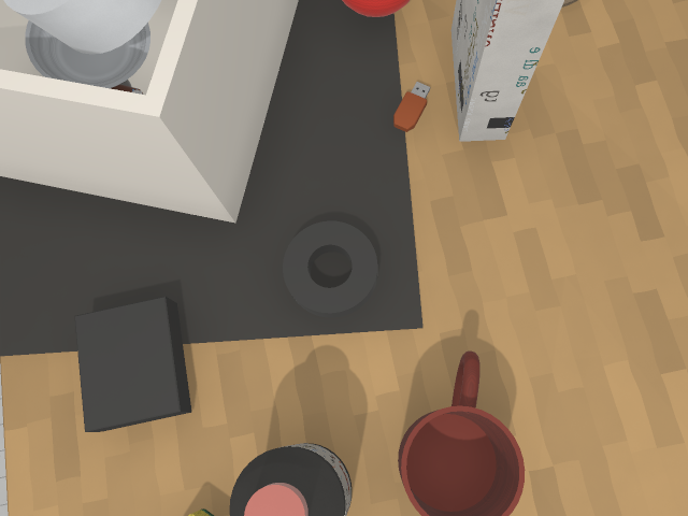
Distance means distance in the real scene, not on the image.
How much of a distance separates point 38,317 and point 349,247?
9.50 inches

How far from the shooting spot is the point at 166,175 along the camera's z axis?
1.327 feet

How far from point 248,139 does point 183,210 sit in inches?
2.92

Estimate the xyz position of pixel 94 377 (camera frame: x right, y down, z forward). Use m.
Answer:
(-0.171, 0.082, 0.426)

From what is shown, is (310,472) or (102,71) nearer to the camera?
(310,472)

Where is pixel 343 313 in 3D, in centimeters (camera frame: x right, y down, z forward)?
(0.0, 4.0, 44.5)

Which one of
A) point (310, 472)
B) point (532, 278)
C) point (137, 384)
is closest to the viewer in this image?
point (310, 472)

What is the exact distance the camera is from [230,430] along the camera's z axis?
0.44m

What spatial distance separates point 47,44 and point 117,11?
9.3 centimetres

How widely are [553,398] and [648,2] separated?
1.095 ft

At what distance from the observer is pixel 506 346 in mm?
445

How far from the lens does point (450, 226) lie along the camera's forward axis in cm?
47.1

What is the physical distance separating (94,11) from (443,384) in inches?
13.09

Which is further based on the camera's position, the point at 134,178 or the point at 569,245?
the point at 569,245

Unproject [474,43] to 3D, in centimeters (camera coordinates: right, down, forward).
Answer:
(8.4, -13.8, 40.1)

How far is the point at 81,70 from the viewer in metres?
0.45

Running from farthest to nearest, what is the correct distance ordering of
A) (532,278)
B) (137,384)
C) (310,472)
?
(532,278), (137,384), (310,472)

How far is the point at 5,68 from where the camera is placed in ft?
1.54

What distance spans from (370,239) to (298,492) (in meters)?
0.21

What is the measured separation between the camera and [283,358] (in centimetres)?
45.2

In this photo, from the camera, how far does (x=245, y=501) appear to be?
32.8 centimetres

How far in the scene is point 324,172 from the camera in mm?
485
